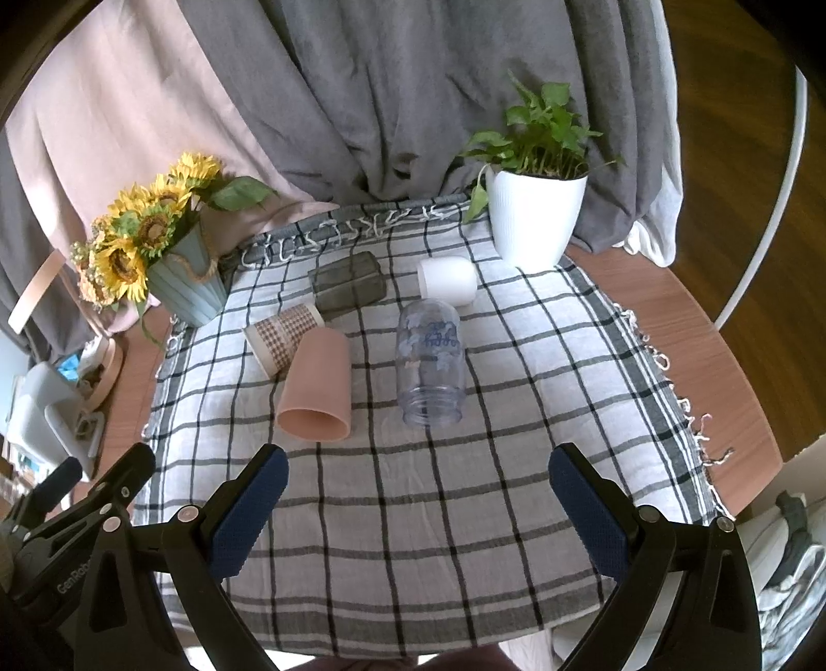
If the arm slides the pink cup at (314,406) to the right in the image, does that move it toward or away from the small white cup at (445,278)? toward
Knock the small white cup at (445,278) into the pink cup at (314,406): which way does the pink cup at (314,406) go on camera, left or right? left
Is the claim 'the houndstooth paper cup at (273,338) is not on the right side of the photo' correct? yes
